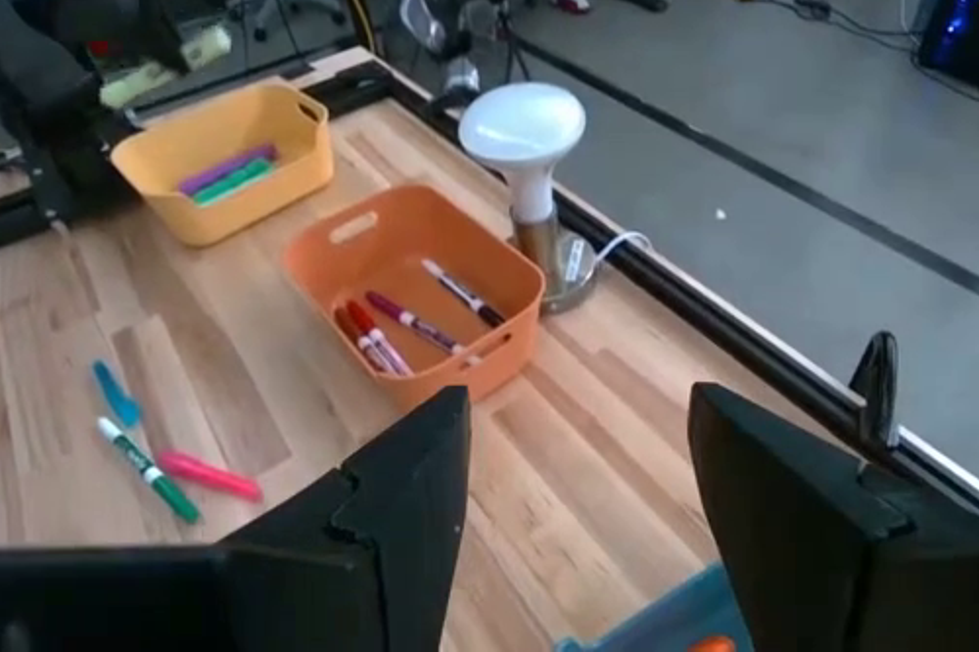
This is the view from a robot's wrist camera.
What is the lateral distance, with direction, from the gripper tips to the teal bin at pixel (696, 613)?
Something like 0.082 m right.

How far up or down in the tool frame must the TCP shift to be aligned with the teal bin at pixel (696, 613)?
For the arm to point straight at the teal bin at pixel (696, 613), its up/down shift in the gripper's frame is 0.231 m down.

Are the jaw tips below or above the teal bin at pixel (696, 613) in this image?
In the image, the jaw tips are above the teal bin at pixel (696, 613).

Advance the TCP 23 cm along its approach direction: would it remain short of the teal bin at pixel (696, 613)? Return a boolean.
False

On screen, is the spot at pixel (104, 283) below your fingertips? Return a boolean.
False.

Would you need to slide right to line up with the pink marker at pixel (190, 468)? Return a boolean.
False

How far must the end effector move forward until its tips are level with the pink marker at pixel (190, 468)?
0.293 m from the fingertips.

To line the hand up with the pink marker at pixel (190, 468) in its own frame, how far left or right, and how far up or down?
Move the gripper 0.258 m left and 0.222 m down.

